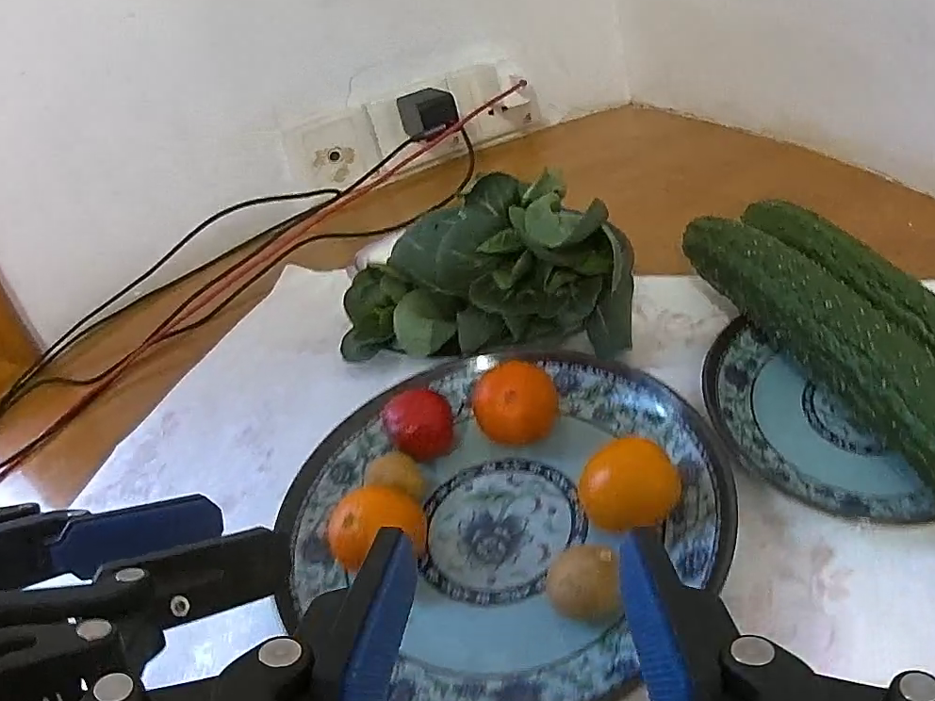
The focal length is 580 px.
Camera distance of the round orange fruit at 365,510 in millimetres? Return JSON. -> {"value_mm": 195}
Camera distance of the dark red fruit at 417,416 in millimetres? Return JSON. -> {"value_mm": 234}
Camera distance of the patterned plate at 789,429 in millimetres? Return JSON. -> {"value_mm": 225}
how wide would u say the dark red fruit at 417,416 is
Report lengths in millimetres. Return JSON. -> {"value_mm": 28}
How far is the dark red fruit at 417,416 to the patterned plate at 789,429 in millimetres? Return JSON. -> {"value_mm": 155}
